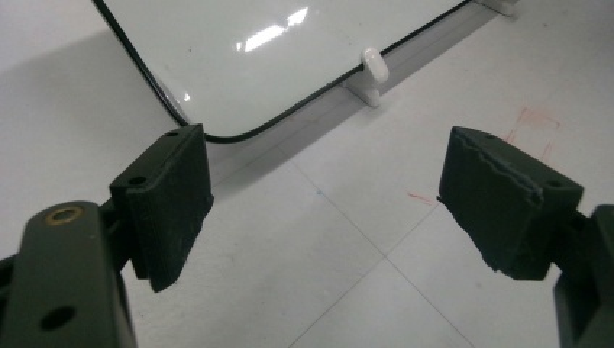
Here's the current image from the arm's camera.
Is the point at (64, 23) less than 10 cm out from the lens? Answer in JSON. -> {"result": false}
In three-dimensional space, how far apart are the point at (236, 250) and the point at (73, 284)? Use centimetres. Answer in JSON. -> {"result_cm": 11.2}
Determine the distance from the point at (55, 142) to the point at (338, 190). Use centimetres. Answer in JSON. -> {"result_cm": 17.9}
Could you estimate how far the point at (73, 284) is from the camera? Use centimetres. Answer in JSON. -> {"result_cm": 5.2}
